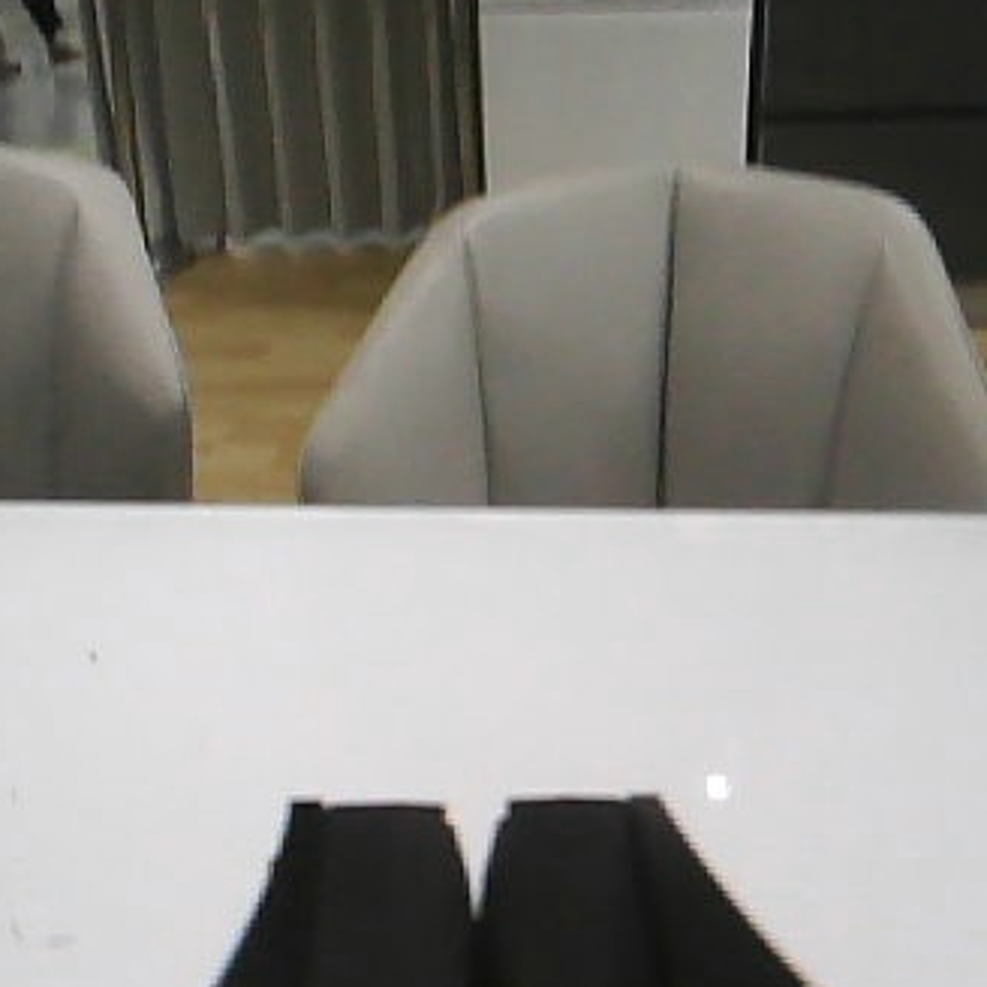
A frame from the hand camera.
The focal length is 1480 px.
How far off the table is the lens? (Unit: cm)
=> 40.7
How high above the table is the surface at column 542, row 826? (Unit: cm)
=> 33.5
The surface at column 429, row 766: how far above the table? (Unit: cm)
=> 0.0
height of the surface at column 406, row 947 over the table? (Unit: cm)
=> 33.8
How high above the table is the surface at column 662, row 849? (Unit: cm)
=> 33.6
